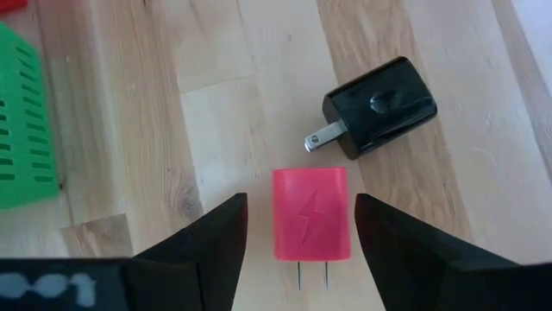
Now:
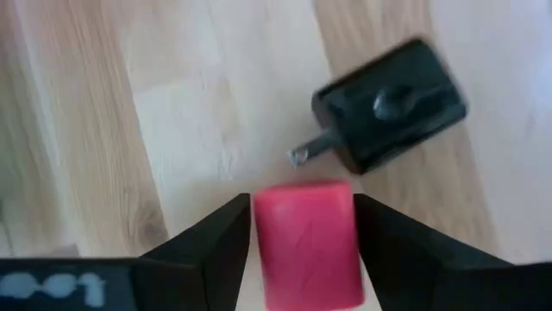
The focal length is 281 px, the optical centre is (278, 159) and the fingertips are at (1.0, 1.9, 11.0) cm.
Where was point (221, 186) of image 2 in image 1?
[247, 169]
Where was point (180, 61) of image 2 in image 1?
[220, 70]
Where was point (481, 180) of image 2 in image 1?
[453, 169]
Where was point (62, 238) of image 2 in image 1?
[114, 209]
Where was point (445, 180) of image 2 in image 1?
[426, 168]
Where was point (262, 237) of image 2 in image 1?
[276, 204]
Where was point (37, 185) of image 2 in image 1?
[97, 165]
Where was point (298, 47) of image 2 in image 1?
[313, 63]
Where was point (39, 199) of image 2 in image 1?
[97, 176]
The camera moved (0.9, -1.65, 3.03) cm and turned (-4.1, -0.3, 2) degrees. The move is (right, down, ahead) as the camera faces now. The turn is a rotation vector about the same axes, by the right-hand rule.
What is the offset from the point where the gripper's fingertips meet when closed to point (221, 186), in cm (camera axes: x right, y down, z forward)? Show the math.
Match in image 1: (247, 169)
Lens distortion: small
Without the rotation = (247, 169) rotated by (4.1, 0.3, -2) degrees = (249, 150)
Parallax in y = 150 - 186 = -36 px
Pixels from centre = 150 - 159 = -9 px
Depth = (focal length · move down - pixels from centre · move ahead) / parallax = (281 · (-1.65) - (-9) · 3.03) / (-36) = (-463.65 - (-27.27)) / (-36) = -436.38 / (-36) = 12.1 cm
Right of the camera = (x - centre x) · depth / focal length = (221 - 278) · 12.1 / 281 = -2.5 cm
Down from the camera = (y - centre y) · depth / focal length = (186 - 159) · 12.1 / 281 = 1.2 cm
From the fingertips = (right, down, depth) - fingertips = (-2.5, 1.2, 12.1) - (1.0, 1.9, 11.0) = (-3.5, -0.7, 1.1) cm
Is that point where the fingertips would close? maybe
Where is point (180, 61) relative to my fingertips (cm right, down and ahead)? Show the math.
Match in image 1: (220, 70)
Lens distortion: small
Without the rotation = (220, 70) rotated by (4.1, 0.3, -2) degrees = (217, 50)
Parallax in x = 217 - 180 = 37 px
Pixels from centre = 217 - 278 = -61 px
Depth = (focal length · move right - pixels from centre · move ahead) / parallax = (281 · 0.9 - (-61) · 3.03) / 37 = (252.9 - (-184.83)) / 37 = 437.73 / 37 = 11.8 cm
Right of the camera = (x - centre x) · depth / focal length = (180 - 278) · 11.8 / 281 = -4.1 cm
Down from the camera = (y - centre y) · depth / focal length = (61 - 159) · 11.8 / 281 = -4.1 cm
From the fingertips = (right, down, depth) - fingertips = (-4.1, -4.1, 11.8) - (1.0, 1.9, 11.0) = (-5.1, -6.0, 0.8) cm
Is that point where the fingertips would close? no
